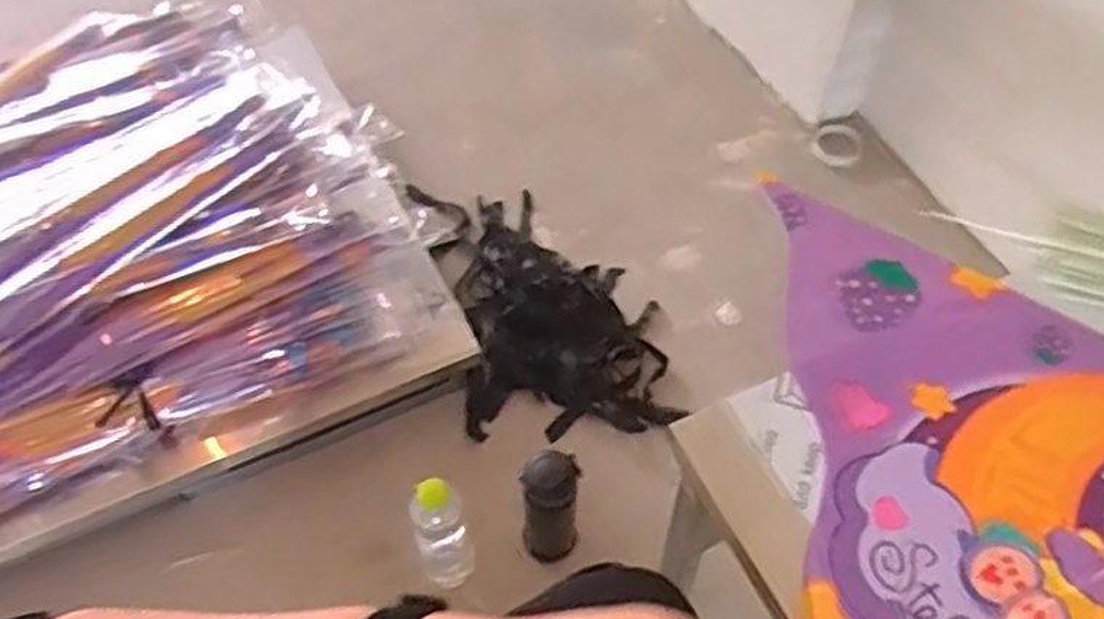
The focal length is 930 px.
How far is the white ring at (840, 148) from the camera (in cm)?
162.3
